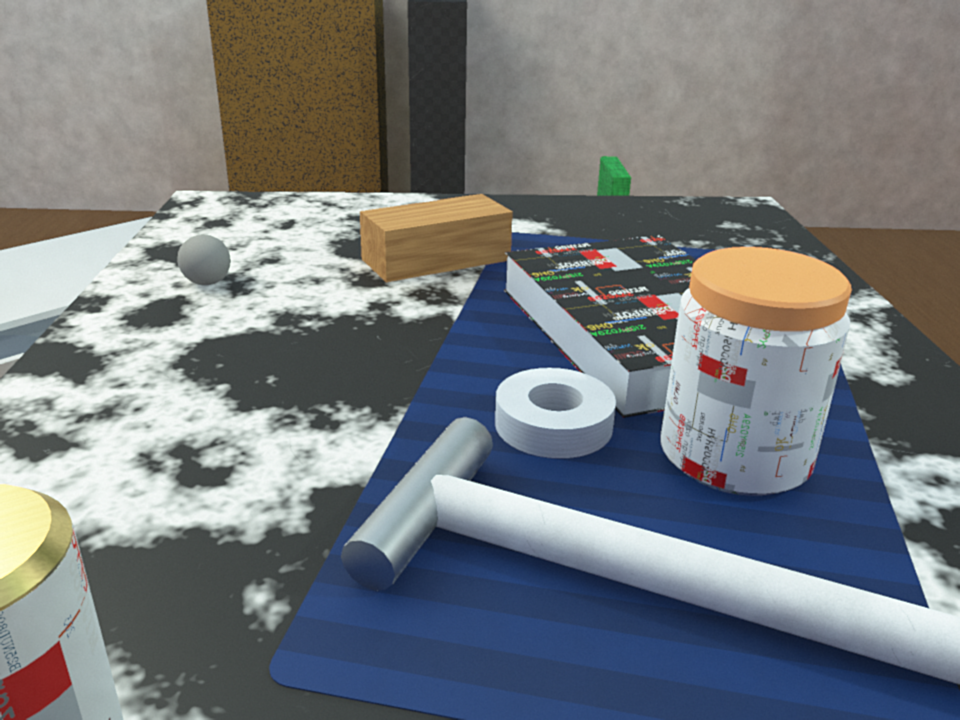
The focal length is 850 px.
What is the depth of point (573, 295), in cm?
58.5
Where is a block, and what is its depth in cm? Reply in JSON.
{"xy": [435, 236], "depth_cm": 68.3}
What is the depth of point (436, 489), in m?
0.40
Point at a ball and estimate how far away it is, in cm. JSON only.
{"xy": [204, 259], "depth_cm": 64.5}
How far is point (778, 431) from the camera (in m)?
0.42
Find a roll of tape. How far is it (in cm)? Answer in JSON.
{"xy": [555, 426], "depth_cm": 46.2}
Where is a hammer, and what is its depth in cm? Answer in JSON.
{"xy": [637, 560], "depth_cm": 36.6}
